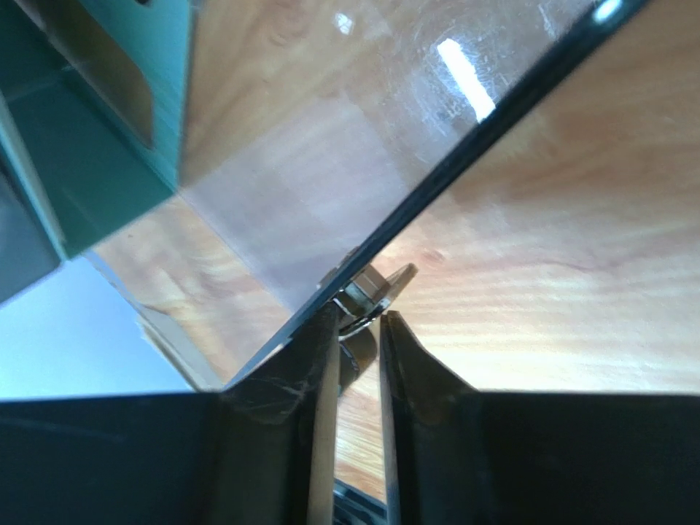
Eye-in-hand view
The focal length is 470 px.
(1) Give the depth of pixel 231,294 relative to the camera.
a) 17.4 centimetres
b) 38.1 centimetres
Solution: b
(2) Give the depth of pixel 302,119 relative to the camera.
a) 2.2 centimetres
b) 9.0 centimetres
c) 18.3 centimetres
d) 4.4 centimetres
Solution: c
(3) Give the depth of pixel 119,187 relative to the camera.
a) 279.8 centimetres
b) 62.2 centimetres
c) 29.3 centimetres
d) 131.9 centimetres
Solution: c
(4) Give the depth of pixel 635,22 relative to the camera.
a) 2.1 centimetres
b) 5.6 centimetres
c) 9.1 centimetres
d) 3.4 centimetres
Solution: c
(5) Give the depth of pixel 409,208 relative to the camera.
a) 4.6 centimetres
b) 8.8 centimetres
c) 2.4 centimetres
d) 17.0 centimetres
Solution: d
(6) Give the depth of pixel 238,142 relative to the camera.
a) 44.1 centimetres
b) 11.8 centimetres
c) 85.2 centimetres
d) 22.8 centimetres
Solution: d
